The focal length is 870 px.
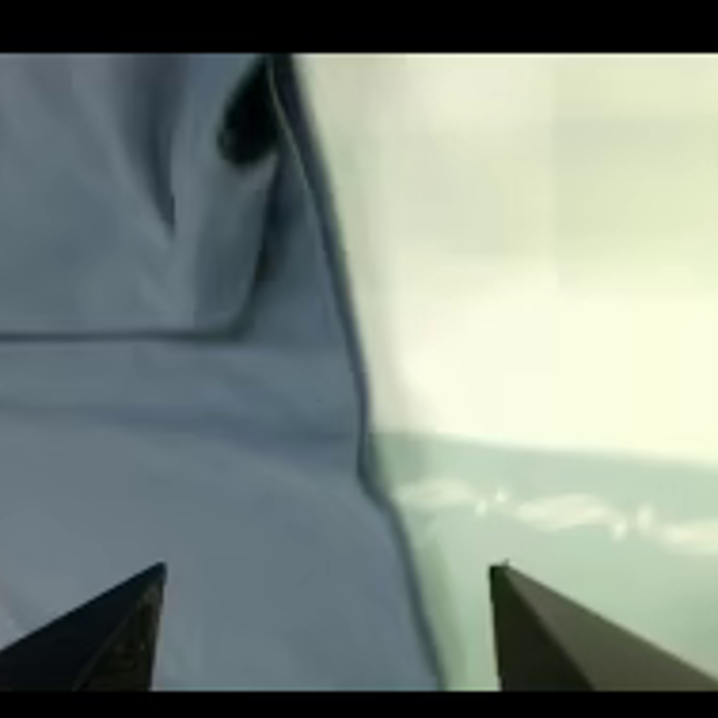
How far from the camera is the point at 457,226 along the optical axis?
20.9 centimetres

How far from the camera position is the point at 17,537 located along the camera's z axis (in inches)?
14.60

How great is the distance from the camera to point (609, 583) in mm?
233

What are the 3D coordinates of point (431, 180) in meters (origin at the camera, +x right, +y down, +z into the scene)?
(0.017, -0.041, 0.206)

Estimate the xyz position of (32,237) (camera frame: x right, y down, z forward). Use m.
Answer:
(-0.104, -0.039, 0.277)

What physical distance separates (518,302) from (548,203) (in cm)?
2.5

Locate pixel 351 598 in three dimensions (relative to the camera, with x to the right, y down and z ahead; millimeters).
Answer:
(-2, 80, 286)

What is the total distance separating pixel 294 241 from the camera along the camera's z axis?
23.3 centimetres

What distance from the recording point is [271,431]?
0.885ft

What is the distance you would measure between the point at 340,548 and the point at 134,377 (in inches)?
3.52

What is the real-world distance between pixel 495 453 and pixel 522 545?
0.029m

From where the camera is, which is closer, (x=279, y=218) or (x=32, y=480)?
(x=279, y=218)

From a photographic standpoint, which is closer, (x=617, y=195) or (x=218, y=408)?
(x=617, y=195)

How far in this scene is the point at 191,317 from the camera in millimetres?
259

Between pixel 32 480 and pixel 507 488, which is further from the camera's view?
pixel 32 480

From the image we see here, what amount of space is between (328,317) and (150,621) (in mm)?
98

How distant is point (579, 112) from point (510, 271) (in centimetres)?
3.9

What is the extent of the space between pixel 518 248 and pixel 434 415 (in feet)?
0.179

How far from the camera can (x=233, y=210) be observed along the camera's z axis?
0.230 metres

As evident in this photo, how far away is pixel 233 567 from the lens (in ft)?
1.008

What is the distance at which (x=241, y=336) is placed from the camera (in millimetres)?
258
